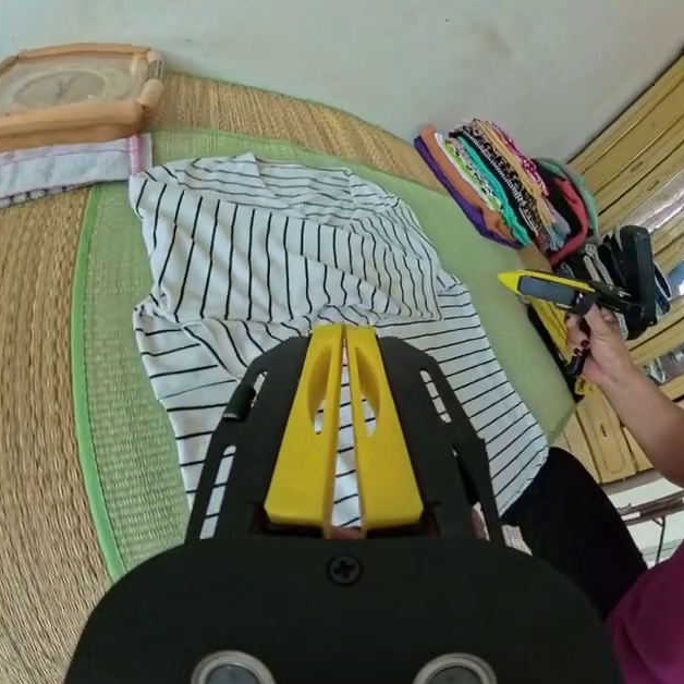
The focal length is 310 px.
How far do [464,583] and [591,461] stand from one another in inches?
102.86

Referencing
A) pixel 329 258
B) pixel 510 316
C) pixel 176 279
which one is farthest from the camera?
pixel 510 316

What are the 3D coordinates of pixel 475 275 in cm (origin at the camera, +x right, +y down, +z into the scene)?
(36.5, -18.3, 78.2)

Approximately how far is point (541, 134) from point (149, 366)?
204.4cm

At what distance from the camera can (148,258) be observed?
338 millimetres

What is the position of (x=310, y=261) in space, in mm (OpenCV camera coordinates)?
(-48, -123, 462)

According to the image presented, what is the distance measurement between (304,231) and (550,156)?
1.980m

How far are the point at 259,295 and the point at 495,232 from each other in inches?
37.12

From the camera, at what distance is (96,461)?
0.219 m

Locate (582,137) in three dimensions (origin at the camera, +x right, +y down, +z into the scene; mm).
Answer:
(1572, -1336, 1357)

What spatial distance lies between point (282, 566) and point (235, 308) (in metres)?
0.347

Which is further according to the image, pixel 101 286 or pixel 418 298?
pixel 418 298

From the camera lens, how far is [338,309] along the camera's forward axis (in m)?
0.449

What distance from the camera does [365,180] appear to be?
2.227ft

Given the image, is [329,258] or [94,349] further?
[329,258]

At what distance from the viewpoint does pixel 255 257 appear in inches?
16.44

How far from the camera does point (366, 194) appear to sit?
0.656 m

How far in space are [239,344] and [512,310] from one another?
77.2 cm

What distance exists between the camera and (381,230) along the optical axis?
614mm

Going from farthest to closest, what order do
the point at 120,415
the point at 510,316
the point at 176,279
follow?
1. the point at 510,316
2. the point at 176,279
3. the point at 120,415

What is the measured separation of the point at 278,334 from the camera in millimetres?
381

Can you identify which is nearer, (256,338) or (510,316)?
(256,338)

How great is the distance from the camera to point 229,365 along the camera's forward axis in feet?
1.083
